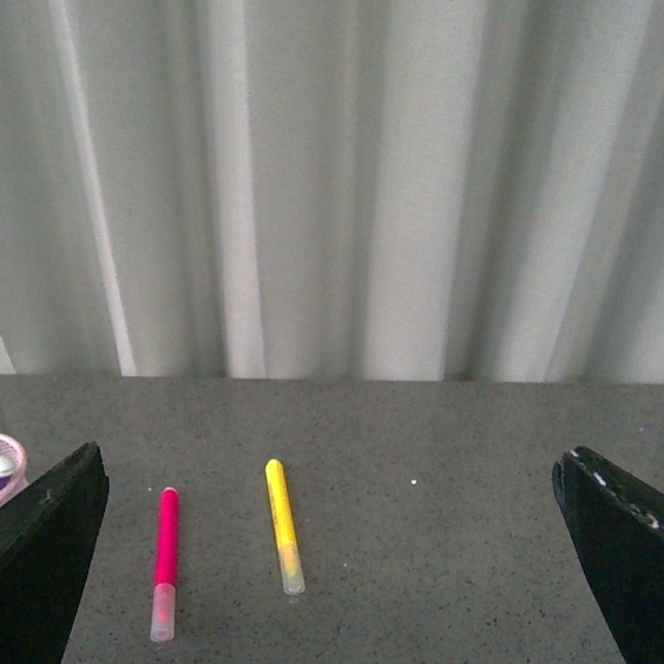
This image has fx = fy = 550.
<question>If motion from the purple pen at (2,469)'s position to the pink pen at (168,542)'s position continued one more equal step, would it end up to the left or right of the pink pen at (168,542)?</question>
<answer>right</answer>
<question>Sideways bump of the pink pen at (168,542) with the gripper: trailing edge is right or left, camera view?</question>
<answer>right</answer>
